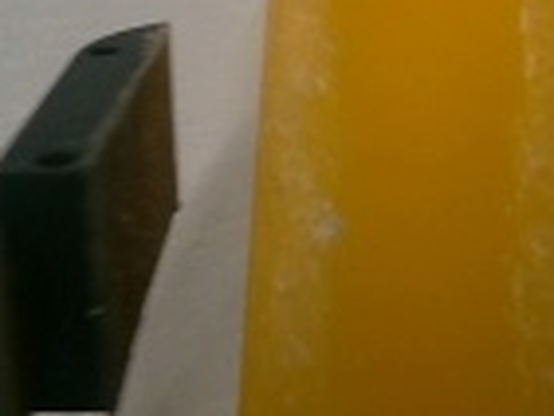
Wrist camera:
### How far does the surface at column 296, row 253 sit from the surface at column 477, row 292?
around 1.6 centimetres

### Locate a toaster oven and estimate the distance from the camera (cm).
I can't find the toaster oven in this picture.

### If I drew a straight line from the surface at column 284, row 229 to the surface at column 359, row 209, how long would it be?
around 0.7 centimetres

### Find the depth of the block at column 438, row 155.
around 7.6 centimetres

